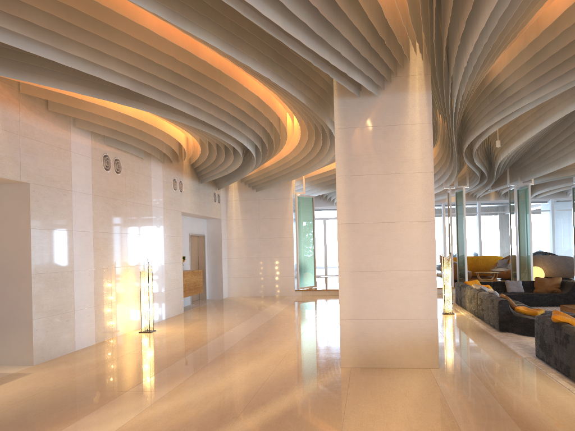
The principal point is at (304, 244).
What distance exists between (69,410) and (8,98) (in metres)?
4.34

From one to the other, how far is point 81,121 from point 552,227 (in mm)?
20446

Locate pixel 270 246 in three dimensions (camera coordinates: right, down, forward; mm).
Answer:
(-1131, 62, 16650)

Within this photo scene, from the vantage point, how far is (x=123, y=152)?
9.84 metres

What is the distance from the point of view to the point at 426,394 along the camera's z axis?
206 inches

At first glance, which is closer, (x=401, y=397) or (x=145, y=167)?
(x=401, y=397)

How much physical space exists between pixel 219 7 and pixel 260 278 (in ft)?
41.4

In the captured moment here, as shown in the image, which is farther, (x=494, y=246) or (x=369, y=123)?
(x=494, y=246)

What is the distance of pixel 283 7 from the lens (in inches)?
173

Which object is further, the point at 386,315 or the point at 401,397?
the point at 386,315

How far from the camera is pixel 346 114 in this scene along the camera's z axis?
21.3 ft

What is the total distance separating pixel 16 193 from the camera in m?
7.12

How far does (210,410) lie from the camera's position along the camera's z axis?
489cm

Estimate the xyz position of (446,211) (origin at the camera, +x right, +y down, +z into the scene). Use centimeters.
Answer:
(657, -153, 2313)

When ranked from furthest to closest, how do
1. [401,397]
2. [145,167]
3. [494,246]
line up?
[494,246], [145,167], [401,397]

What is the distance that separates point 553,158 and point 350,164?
8616 mm

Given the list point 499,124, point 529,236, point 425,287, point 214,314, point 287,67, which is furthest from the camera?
point 529,236

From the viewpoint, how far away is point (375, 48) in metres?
5.52

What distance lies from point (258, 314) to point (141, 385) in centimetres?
621

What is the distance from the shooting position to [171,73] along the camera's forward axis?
6181mm

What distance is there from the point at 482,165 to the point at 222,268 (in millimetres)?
8510

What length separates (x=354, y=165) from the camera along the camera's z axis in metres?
6.47

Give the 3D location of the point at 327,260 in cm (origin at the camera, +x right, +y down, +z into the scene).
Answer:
(110, 79, 2382)
